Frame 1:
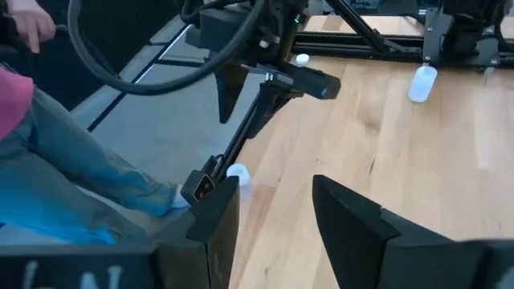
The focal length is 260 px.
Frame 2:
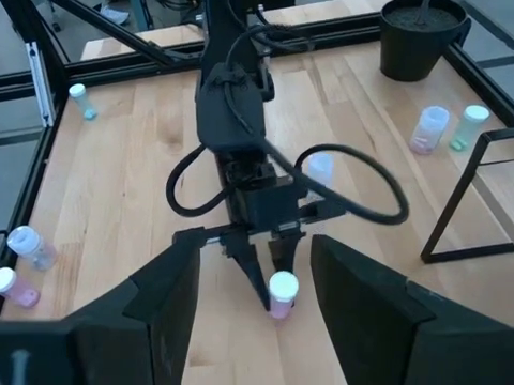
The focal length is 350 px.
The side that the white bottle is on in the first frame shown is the right.
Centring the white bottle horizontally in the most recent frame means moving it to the right.
